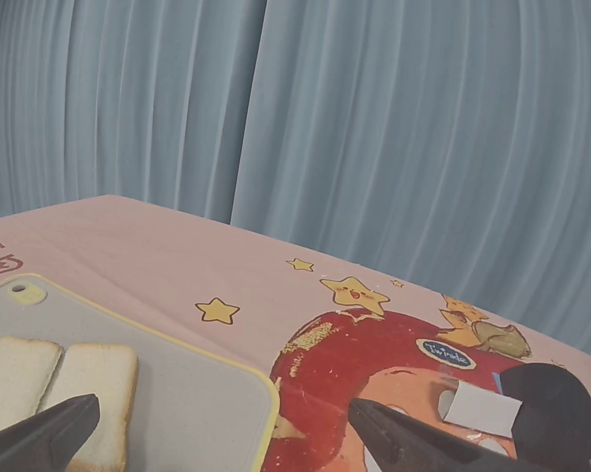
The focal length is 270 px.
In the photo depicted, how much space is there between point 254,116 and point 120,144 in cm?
71.6

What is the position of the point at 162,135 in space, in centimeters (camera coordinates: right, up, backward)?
(-53.9, 44.5, -100.5)

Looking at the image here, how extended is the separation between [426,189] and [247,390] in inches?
32.29

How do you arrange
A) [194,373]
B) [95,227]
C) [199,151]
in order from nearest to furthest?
1. [194,373]
2. [95,227]
3. [199,151]

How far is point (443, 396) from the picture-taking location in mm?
176

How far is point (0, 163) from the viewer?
1.449 metres

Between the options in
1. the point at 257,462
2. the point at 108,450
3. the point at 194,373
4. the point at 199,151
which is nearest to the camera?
the point at 108,450

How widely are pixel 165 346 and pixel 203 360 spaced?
0.028m

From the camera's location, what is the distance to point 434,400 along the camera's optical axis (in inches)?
6.73

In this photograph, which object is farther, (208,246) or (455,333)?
(208,246)

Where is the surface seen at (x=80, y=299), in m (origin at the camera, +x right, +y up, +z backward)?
(-0.169, -0.048, -0.162)

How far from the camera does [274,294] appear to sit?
0.259 meters

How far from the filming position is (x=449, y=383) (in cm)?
19.2

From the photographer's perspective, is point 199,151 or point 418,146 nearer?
point 418,146

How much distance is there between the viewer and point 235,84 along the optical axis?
2.762 feet

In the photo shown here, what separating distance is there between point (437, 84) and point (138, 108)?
1.165 meters

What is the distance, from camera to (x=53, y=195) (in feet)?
4.279

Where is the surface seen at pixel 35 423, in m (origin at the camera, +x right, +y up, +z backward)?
(-0.068, -0.051, -0.038)

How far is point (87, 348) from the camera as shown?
11.7 cm

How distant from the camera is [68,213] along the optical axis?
0.340 m

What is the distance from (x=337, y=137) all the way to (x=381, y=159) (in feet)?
0.525

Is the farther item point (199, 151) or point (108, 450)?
point (199, 151)

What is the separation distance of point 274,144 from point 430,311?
0.736m
